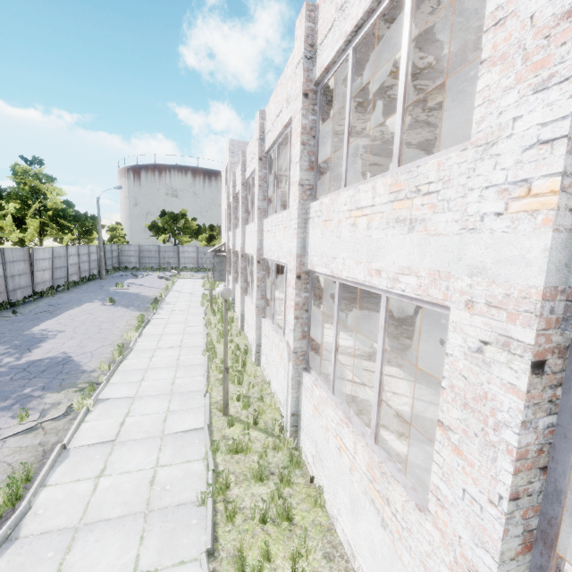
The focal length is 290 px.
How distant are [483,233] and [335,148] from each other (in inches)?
358

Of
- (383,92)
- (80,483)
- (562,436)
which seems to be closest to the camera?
(562,436)

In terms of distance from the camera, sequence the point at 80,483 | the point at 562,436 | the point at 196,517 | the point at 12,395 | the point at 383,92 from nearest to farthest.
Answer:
the point at 562,436 → the point at 196,517 → the point at 80,483 → the point at 383,92 → the point at 12,395

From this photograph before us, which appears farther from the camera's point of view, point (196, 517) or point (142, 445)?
point (142, 445)

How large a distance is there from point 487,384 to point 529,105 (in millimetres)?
1747

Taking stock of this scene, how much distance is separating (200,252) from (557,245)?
48442 mm

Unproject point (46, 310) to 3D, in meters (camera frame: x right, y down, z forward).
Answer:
(-14.64, 1.51, 17.52)

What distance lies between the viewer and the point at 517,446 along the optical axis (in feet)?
5.79

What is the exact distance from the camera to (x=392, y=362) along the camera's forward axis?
8.53 m

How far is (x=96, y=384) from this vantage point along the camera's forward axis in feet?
29.7

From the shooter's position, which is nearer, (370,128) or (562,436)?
(562,436)

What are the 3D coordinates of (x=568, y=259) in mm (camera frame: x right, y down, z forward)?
(1624, -151, 1642)

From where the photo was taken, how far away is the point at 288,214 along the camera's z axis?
23.3 ft

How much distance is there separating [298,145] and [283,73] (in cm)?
320

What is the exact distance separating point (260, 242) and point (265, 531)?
25.7 feet

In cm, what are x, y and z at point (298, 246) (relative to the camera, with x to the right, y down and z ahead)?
(27, -82, 588)

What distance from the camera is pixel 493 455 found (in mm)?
1904

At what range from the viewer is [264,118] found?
31.4ft

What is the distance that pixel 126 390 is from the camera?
873cm

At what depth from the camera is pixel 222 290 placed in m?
7.07

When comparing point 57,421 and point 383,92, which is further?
point 57,421

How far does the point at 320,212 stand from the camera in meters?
5.17

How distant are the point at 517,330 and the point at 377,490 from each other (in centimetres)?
289
